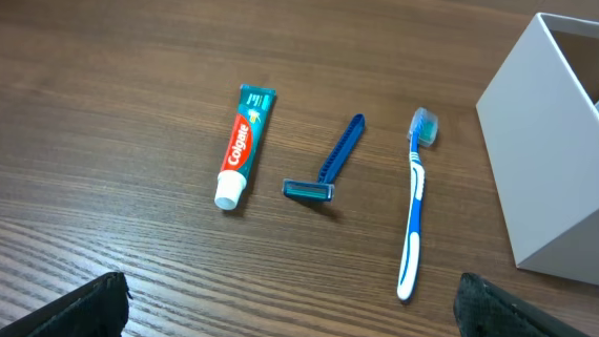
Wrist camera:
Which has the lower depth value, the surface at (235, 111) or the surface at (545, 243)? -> The surface at (545, 243)
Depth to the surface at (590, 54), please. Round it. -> 30 cm
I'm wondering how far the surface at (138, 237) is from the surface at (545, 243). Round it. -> 27 cm
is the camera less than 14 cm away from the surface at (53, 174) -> No
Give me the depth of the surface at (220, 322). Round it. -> 20 cm
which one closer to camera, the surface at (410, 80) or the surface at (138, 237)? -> The surface at (138, 237)
